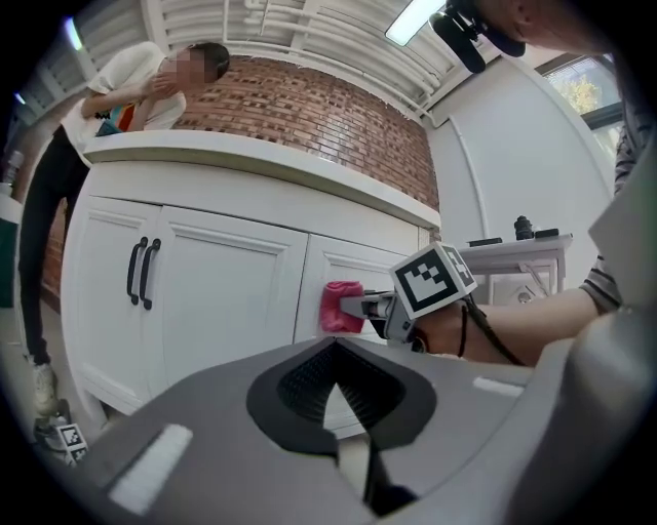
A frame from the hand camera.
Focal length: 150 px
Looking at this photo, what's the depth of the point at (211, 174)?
23.0 centimetres
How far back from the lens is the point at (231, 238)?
23.8 centimetres
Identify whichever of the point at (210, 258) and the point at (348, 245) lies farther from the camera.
the point at (348, 245)
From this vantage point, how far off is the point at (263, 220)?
26.1 centimetres
